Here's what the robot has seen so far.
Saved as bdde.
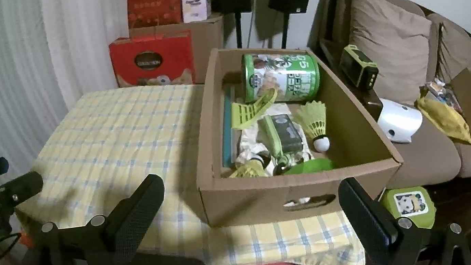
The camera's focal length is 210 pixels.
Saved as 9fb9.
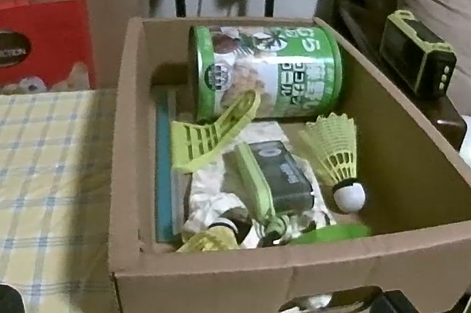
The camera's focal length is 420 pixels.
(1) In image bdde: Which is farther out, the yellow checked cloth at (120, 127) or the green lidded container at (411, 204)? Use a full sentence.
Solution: When the yellow checked cloth at (120, 127) and the green lidded container at (411, 204) are compared by camera distance, the farther is the green lidded container.
